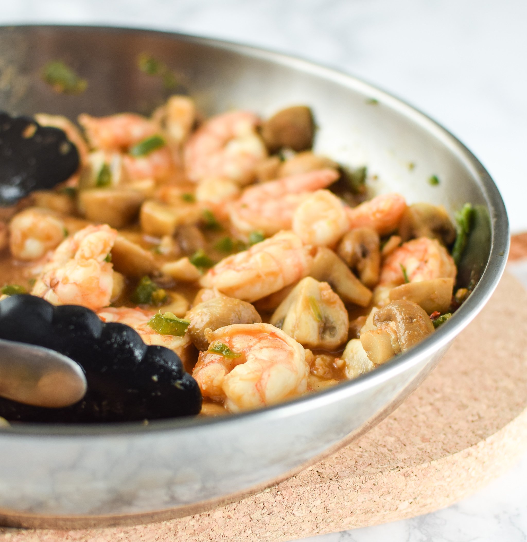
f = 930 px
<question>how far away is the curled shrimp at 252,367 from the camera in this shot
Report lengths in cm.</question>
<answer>Around 35.1 cm.</answer>
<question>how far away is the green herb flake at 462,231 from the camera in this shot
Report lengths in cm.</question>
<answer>Around 44.3 cm.</answer>
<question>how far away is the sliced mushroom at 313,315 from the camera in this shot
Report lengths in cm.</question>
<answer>Around 40.0 cm.</answer>
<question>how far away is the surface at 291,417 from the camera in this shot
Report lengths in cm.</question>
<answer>Around 30.9 cm.</answer>
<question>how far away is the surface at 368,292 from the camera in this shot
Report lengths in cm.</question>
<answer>Around 43.2 cm.</answer>
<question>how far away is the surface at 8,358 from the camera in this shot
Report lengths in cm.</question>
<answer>Around 32.1 cm.</answer>
